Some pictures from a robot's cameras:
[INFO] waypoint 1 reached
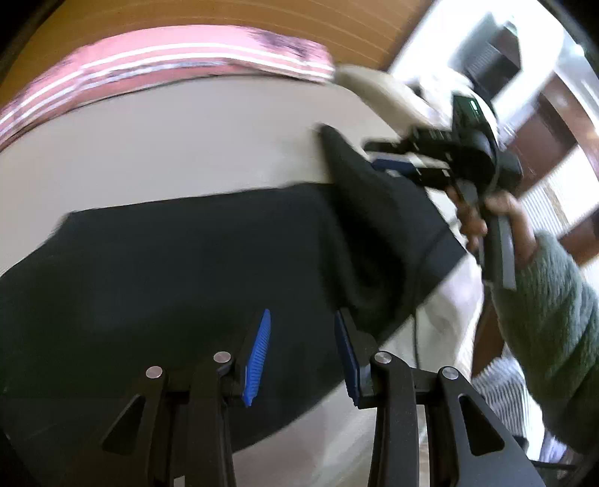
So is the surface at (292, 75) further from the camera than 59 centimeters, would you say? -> no
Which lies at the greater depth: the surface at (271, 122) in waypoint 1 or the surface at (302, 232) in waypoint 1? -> the surface at (271, 122) in waypoint 1
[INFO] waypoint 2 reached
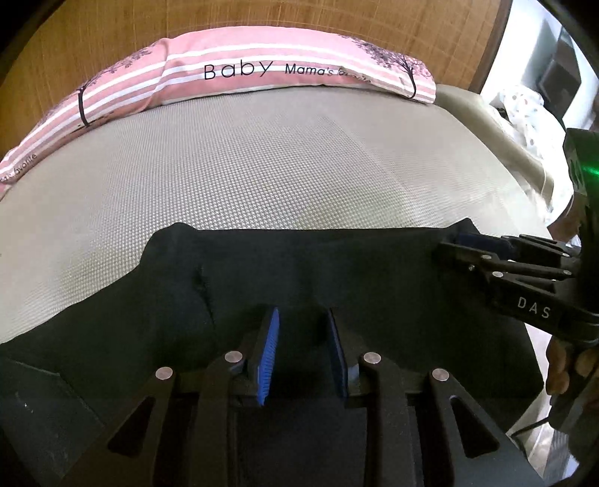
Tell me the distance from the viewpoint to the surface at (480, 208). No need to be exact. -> 23 centimeters
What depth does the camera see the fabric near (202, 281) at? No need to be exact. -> 12 centimeters
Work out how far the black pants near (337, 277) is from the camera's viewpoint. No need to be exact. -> 14 centimeters
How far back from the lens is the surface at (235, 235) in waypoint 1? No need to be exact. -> 20 centimeters
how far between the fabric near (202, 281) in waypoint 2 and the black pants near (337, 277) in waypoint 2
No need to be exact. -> 8 centimeters
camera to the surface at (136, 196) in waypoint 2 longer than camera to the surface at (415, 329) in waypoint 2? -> yes
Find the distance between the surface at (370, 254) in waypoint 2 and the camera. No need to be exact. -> 15 centimeters
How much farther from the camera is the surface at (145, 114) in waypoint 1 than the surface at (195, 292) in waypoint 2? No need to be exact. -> 11 centimeters
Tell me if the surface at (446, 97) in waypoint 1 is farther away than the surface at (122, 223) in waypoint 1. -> yes
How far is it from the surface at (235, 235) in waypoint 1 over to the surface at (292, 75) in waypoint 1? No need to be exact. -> 42 centimeters
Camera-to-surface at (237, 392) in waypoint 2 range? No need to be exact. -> 6 centimeters
